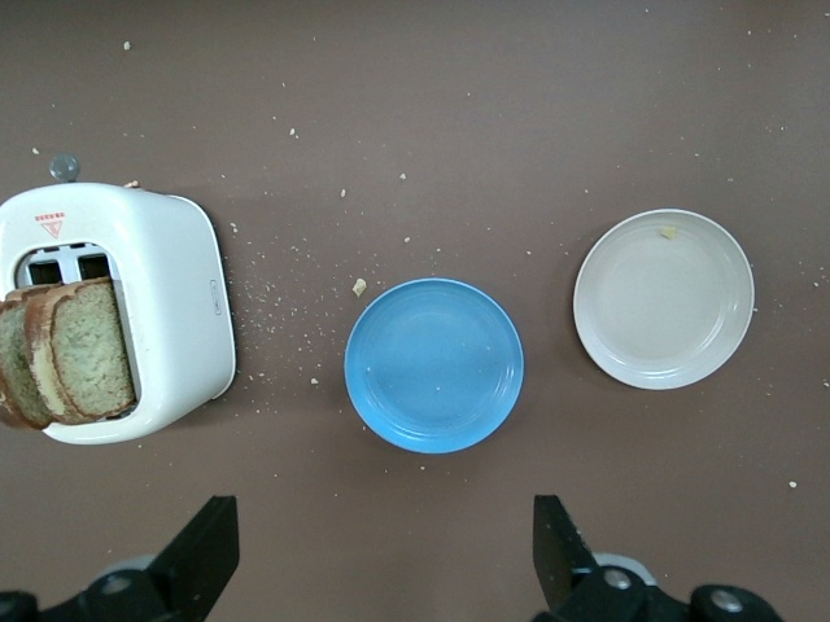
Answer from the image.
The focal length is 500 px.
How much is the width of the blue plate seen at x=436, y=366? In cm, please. About 19.9 centimetres
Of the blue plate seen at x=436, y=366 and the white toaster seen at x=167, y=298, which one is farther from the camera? The blue plate
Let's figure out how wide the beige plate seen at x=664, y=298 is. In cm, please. About 20.0 centimetres
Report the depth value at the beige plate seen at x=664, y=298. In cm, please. About 55.7 centimetres
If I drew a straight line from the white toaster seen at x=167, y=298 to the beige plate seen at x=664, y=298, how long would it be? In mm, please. About 507 millimetres
